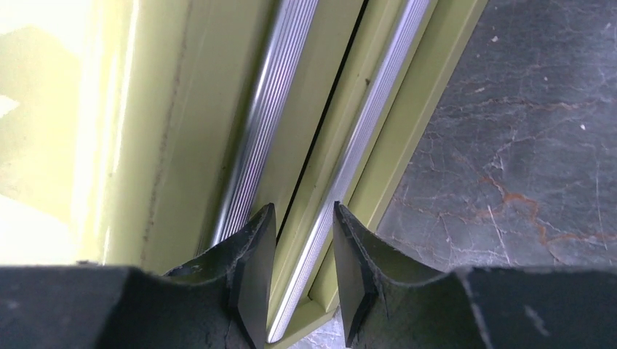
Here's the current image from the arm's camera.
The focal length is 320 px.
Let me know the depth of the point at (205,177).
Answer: 108 millimeters
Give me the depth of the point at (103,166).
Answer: 90 millimeters
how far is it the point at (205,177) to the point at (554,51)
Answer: 176 millimeters
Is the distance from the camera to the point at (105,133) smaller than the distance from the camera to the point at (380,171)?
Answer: yes
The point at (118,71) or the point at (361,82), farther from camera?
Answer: the point at (361,82)
